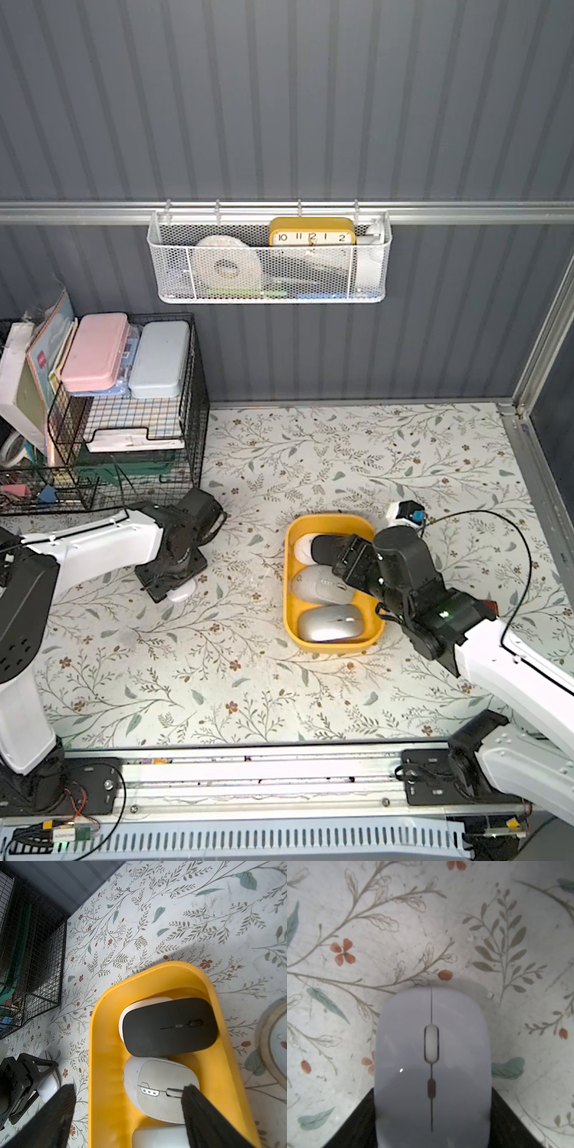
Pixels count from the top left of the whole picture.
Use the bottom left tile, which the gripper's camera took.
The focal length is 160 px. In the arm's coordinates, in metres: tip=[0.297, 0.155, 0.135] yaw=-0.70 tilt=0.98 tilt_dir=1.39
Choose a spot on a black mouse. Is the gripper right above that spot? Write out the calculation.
Black mouse: pixel (168, 1027)
Where the gripper would land: (194, 1078)
Error right in the picture ≈ -0.010 m
Error up in the picture ≈ 0.052 m
Picture right, in the arm's axes = (cos(yaw), sin(yaw)) = (cos(-0.70), sin(-0.70)) = (0.765, -0.644)
Picture up, in the arm's axes = (-sin(yaw), cos(yaw)) = (0.644, 0.765)
Move = error right × picture right + error up × picture up = -0.010 × (0.765, -0.644) + 0.052 × (0.644, 0.765) = (0.026, 0.046) m
Target = tip + move = (0.297, 0.155) + (0.026, 0.046) = (0.323, 0.201) m
Length of the move = √(0.026² + 0.046²) = 0.053 m
Lined up (within 0.02 m)? 0.053 ≥ 0.02, so no
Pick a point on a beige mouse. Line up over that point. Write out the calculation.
Beige mouse: pixel (160, 1089)
Where the gripper would land: (194, 1078)
Error right in the picture ≈ -0.026 m
Error up in the picture ≈ -0.009 m
Picture right, in the arm's axes = (cos(yaw), sin(yaw)) = (cos(-0.70), sin(-0.70)) = (0.765, -0.644)
Picture up, in the arm's axes = (-sin(yaw), cos(yaw)) = (0.644, 0.765)
Move = error right × picture right + error up × picture up = -0.026 × (0.765, -0.644) + (-0.009) × (0.644, 0.765) = (-0.026, 0.010) m
Target = tip + move = (0.297, 0.155) + (-0.026, 0.010) = (0.271, 0.165) m
Length of the move = √((-0.026)² + 0.010²) = 0.028 m
Lined up to begin with (within 0.02 m)? 0.028 ≥ 0.02, so no
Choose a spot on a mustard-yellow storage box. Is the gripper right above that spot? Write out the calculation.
Mustard-yellow storage box: pixel (106, 1059)
Where the gripper would land: (194, 1078)
Error right in the picture ≈ -0.108 m
Error up in the picture ≈ 0.020 m
Picture right, in the arm's axes = (cos(yaw), sin(yaw)) = (cos(-0.70), sin(-0.70)) = (0.765, -0.644)
Picture up, in the arm's axes = (-sin(yaw), cos(yaw)) = (0.644, 0.765)
Move = error right × picture right + error up × picture up = -0.108 × (0.765, -0.644) + 0.020 × (0.644, 0.765) = (-0.070, 0.085) m
Target = tip + move = (0.297, 0.155) + (-0.070, 0.085) = (0.227, 0.240) m
Length of the move = √((-0.070)² + 0.085²) = 0.110 m
Lined up (within 0.02 m)? 0.110 ≥ 0.02, so no
